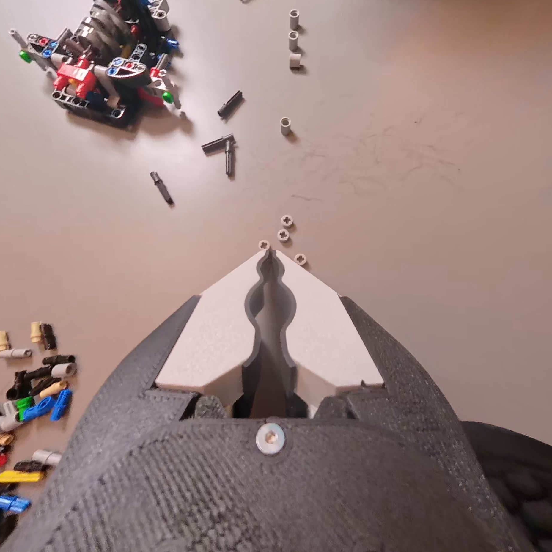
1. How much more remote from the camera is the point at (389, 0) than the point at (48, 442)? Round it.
About 5 centimeters
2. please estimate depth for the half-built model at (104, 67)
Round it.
About 16 centimeters
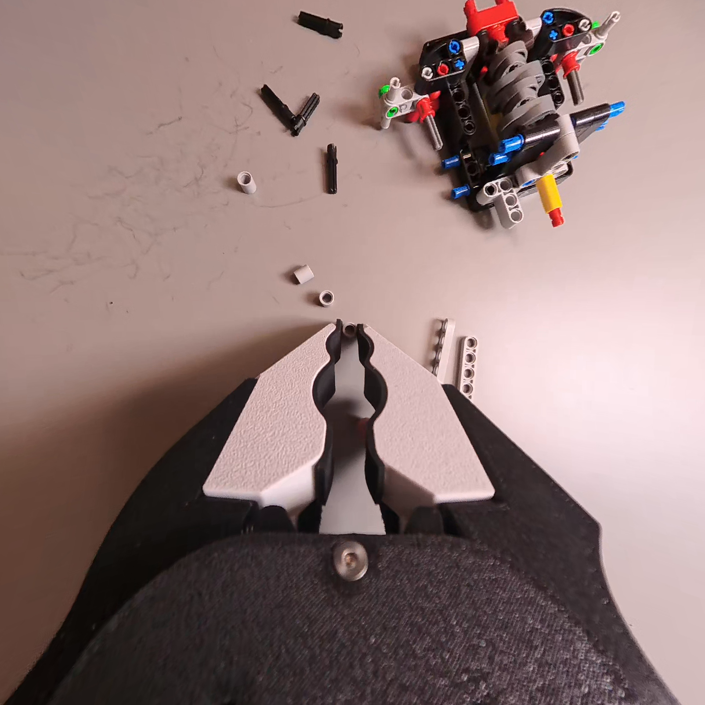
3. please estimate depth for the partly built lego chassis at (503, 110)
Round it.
About 14 centimeters
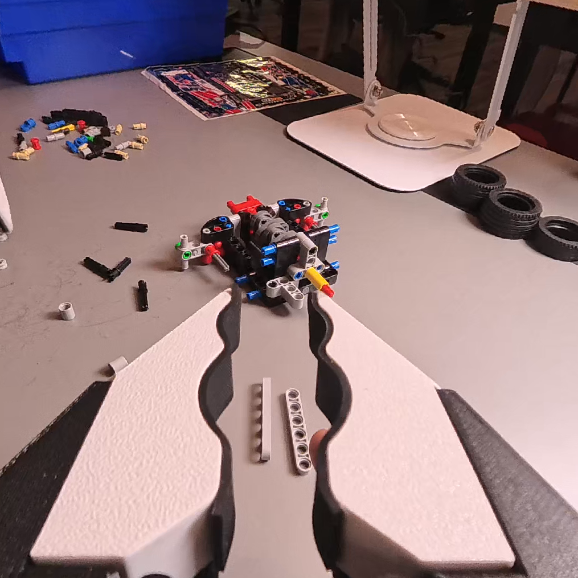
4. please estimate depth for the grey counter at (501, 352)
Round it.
About 28 centimeters
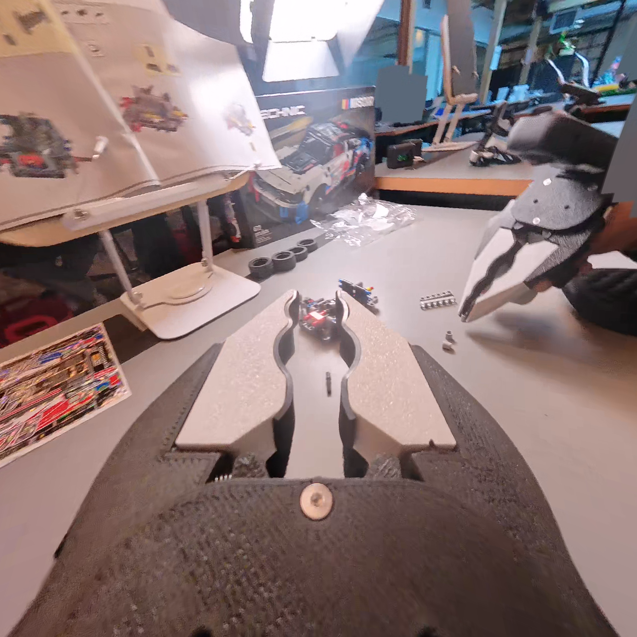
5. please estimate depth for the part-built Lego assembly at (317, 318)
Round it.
About 32 centimeters
